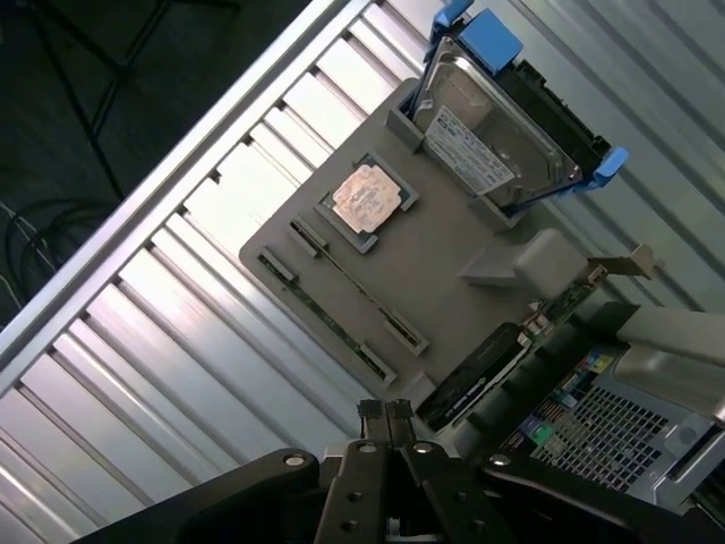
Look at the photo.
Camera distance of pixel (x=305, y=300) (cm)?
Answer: 34.3 centimetres
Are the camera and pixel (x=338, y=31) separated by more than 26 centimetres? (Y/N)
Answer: Y
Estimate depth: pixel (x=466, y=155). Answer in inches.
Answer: 11.8 inches
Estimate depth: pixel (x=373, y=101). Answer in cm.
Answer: 36.9 centimetres
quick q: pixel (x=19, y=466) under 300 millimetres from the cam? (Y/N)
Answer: N
